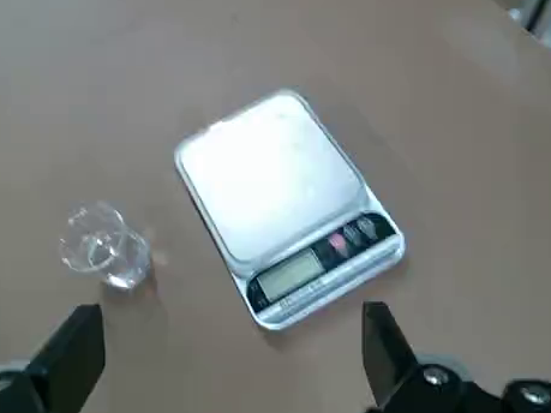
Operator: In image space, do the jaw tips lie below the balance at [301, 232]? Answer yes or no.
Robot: yes
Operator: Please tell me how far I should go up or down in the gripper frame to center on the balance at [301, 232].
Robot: down 5.1 centimeters
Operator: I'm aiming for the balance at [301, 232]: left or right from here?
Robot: right
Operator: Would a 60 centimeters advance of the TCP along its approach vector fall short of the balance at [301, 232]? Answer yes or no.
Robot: no
